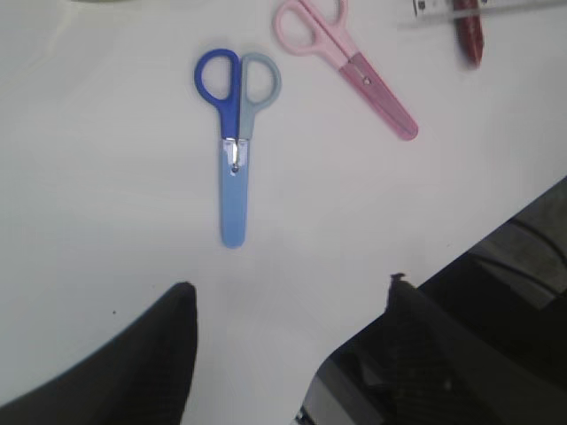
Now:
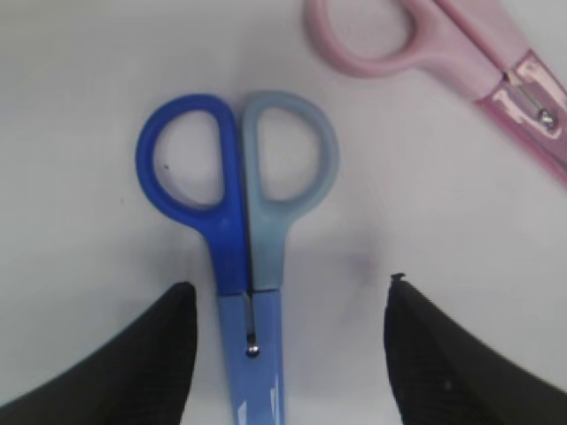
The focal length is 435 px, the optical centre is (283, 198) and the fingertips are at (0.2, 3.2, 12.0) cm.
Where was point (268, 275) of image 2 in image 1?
[245, 133]
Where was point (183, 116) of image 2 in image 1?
[216, 58]
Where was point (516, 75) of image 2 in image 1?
[353, 60]
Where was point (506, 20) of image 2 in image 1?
[349, 38]
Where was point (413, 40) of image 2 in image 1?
[313, 43]
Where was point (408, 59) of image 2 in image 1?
[311, 49]
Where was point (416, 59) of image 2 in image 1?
[314, 50]
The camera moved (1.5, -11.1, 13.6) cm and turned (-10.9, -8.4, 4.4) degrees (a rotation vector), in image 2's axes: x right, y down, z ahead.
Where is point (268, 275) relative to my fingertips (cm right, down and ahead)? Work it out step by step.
In image 1: (245, 133)
Lens distortion: small
Without the rotation = (245, 133) rotated by (10.9, 8.4, -4.4) degrees = (300, 46)
Parallax in y = 46 − 275 = -229 px
Pixels from centre = 46 − 198 = -152 px
Depth = (focal length × move down − pixels from centre × move ahead) ÷ parallax = (435 × (-11.1) − (-152) × 13.6) ÷ (-229) = (-4828.5 − (-2067.2)) ÷ (-229) = -2761.3 ÷ (-229) = 12.1 cm
Right of the camera = (x − centre x) × depth ÷ focal length = (268 − 283) × 12.1 ÷ 435 = -0.4 cm
Down from the camera = (y − centre y) × depth ÷ focal length = (275 − 198) × 12.1 ÷ 435 = 2.1 cm
Offset = (right, down, depth) − fingertips = (-0.4, 2.1, 12.1) − (0.2, 3.2, 12.0) = (-0.6, -1.1, 0.1) cm
Would closing now pinch that exact spot? yes
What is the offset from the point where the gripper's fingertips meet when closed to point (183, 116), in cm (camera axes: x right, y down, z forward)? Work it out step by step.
In image 1: (216, 58)
Lens distortion: small
Without the rotation = (216, 58) rotated by (10.9, 8.4, -4.4) degrees = (263, -34)
Parallax in y = -34 − 116 = -150 px
Pixels from centre = -34 − 198 = -232 px
Depth = (focal length × move down − pixels from centre × move ahead) ÷ parallax = (435 × (-11.1) − (-232) × 13.6) ÷ (-150) = (-4828.5 − (-3155.2)) ÷ (-150) = -1673.3 ÷ (-150) = 11.2 cm
Right of the camera = (x − centre x) × depth ÷ focal length = (183 − 283) × 11.2 ÷ 435 = -2.6 cm
Down from the camera = (y − centre y) × depth ÷ focal length = (116 − 198) × 11.2 ÷ 435 = -2.1 cm
Offset = (right, down, depth) − fingertips = (-2.6, -2.1, 11.2) − (0.2, 3.2, 12.0) = (-2.8, -5.3, -0.8) cm
Would closing now pinch that exact spot? no
